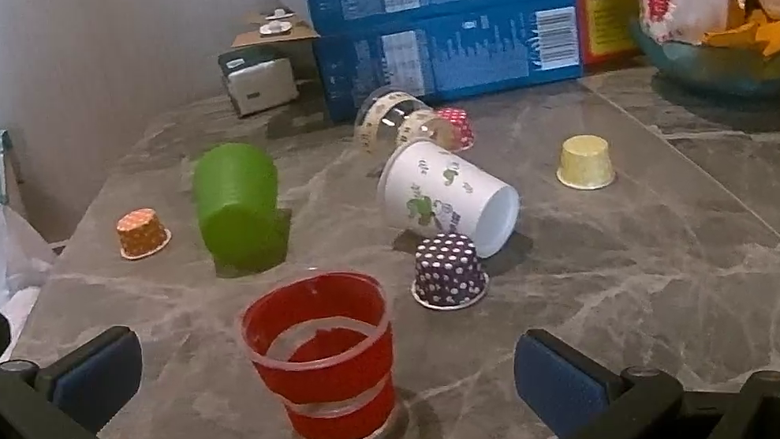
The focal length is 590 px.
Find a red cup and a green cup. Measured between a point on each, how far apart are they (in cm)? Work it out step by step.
Red cup: at (320, 335), depth ≈ 28.8 cm
Green cup: at (241, 220), depth ≈ 43.8 cm
Offset in the image plane ≈ 7.9 cm
Depth offset = 43.8 - 28.8 = 15.0 cm
Total distance = sqrt(offset in the image plane^2 + depth offset^2) = sqrt(7.9^2 + 15.0^2) = 17.0 cm
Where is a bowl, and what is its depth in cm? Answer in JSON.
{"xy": [710, 71], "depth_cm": 46.8}
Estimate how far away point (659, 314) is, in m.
0.30
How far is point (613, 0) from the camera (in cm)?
62.8
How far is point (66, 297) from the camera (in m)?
0.47
